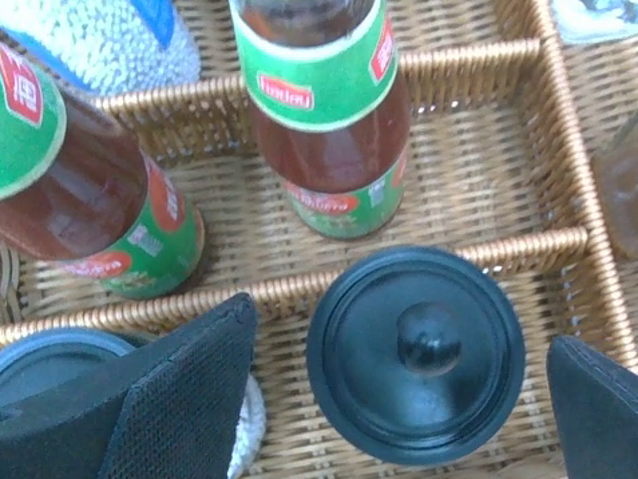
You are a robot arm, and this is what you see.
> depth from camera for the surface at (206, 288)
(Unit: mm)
283 millimeters
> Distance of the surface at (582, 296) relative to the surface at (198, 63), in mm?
214 millimeters
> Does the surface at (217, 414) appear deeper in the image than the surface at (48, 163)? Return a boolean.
False
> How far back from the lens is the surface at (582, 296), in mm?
234 millimeters
